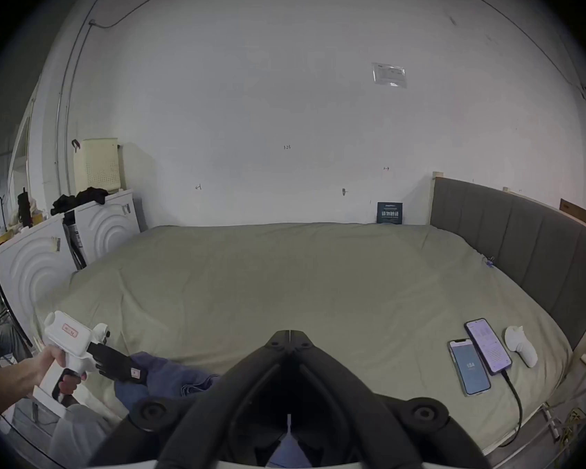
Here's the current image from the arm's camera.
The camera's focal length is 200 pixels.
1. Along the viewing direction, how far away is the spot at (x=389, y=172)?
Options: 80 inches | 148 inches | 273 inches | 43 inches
43 inches
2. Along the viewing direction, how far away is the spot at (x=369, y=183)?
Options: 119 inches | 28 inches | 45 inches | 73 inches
45 inches
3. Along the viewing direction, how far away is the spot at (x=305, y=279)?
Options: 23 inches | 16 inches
23 inches
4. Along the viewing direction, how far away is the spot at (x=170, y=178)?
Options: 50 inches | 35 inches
50 inches
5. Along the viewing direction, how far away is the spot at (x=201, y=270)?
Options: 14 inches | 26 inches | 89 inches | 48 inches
26 inches
